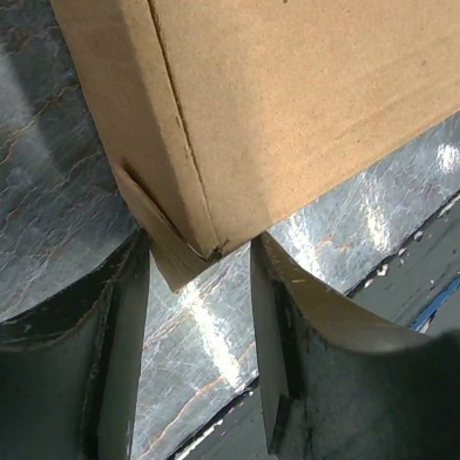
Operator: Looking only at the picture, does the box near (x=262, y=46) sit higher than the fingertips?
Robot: yes
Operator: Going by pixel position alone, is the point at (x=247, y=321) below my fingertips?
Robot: yes
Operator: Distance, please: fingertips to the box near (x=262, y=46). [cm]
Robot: 6.9
